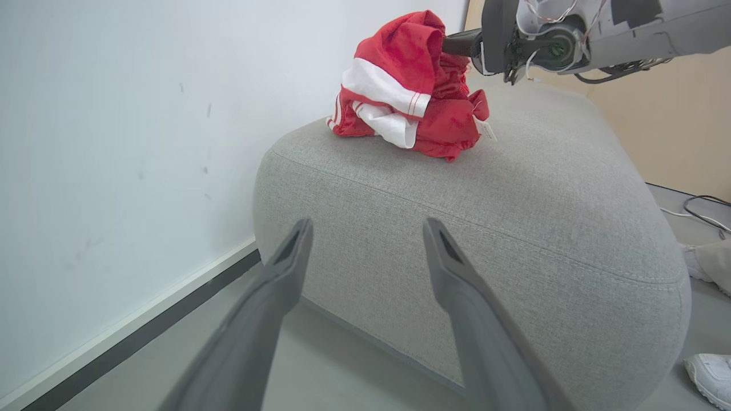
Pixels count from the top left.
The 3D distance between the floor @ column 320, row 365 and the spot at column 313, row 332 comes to 6.3 cm.
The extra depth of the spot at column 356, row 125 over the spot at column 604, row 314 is 13.2 cm.
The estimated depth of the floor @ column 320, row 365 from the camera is 46.2 cm.
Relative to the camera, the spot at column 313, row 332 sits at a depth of 50.8 cm.
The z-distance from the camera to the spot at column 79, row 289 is 35.4 cm.
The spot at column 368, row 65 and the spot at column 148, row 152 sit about 33.2 cm from each other.
